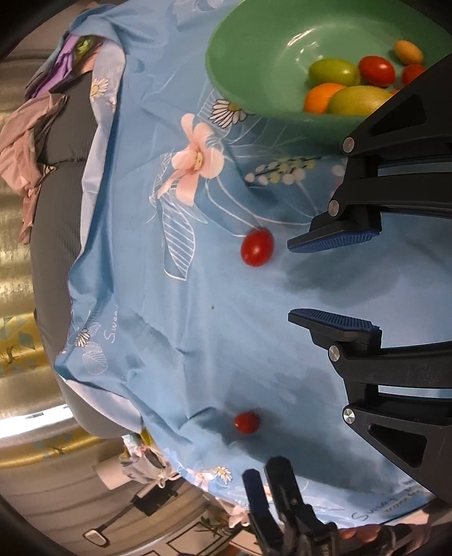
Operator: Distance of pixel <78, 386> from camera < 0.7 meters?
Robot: yep
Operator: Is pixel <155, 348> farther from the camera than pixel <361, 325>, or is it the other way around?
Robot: pixel <155, 348>
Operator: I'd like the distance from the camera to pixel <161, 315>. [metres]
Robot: 0.259
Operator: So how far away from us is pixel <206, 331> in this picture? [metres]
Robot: 0.231
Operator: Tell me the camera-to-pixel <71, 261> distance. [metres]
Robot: 0.348
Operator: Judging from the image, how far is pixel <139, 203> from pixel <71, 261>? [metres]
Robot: 0.225
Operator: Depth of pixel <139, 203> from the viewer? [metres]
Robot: 0.285
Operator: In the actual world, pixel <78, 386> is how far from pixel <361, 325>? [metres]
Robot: 0.564
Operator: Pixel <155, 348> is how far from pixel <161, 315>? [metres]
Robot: 0.048
